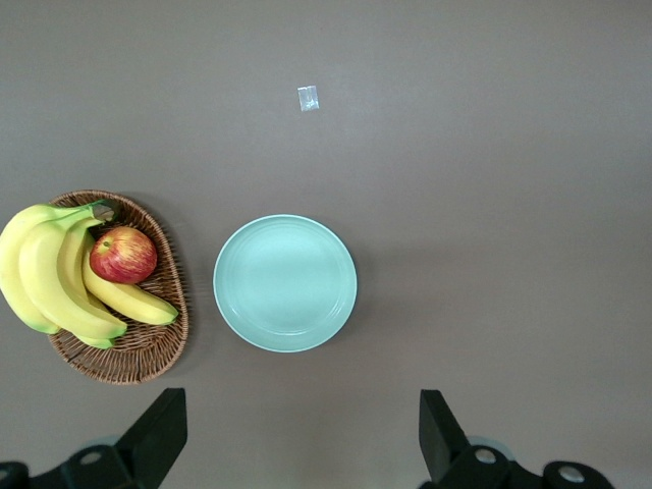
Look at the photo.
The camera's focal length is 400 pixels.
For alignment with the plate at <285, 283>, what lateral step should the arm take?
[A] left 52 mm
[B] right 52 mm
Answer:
A
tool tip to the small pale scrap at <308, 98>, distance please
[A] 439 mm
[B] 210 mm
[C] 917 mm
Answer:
A
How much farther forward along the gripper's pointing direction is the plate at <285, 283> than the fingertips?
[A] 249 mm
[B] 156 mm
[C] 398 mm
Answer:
C
